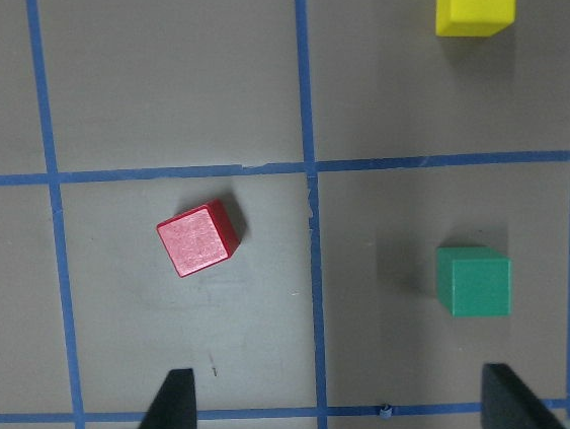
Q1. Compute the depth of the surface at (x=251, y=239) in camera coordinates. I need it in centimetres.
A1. approx. 43.8 centimetres

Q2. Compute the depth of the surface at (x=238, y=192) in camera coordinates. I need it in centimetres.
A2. approx. 43.2 centimetres

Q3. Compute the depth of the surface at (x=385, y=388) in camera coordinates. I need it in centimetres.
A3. approx. 45.2 centimetres

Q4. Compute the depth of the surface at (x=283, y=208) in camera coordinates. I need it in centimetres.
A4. approx. 43.2 centimetres

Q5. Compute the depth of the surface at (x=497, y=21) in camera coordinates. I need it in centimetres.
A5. approx. 35.5 centimetres

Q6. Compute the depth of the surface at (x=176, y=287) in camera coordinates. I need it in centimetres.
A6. approx. 44.8 centimetres

